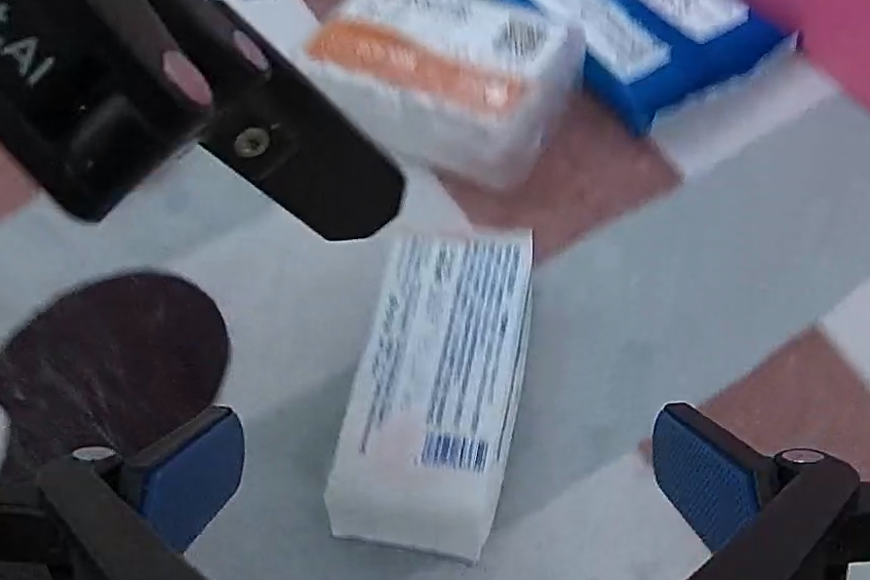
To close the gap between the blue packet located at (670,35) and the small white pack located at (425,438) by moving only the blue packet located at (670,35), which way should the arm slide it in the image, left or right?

left

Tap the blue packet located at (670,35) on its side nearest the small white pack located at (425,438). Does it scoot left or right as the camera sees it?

right

